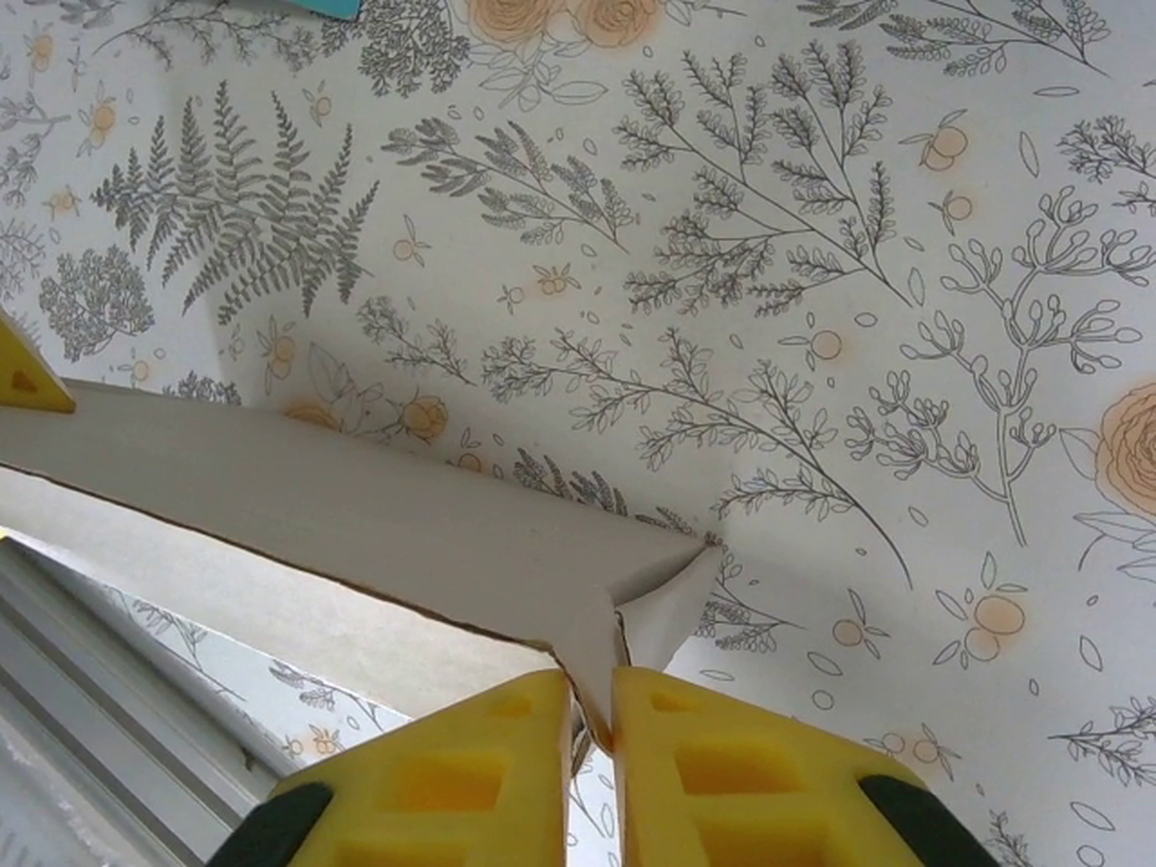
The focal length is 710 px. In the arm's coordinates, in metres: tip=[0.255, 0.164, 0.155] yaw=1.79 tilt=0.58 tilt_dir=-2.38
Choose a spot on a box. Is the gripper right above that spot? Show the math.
Box: at (344, 515)
Going straight down, the gripper lands at: (725, 566)
Error right in the picture ≈ -0.065 m
Error up in the picture ≈ 0.022 m
Picture right, in the arm's axes = (cos(yaw), sin(yaw)) = (cos(1.79), sin(1.79)) = (-0.217, 0.976)
Picture up, in the arm's axes = (-sin(yaw), cos(yaw)) = (-0.976, -0.217)
Move = error right × picture right + error up × picture up = -0.065 × (-0.217, 0.976) + 0.022 × (-0.976, -0.217) = (-0.007, -0.068) m
Target = tip + move = (0.255, 0.164) + (-0.007, -0.068) = (0.248, 0.096) m
Length of the move = √((-0.007)² + (-0.068)²) = 0.068 m
Lined up (within 0.02 m)? 0.068 ≥ 0.02, so no
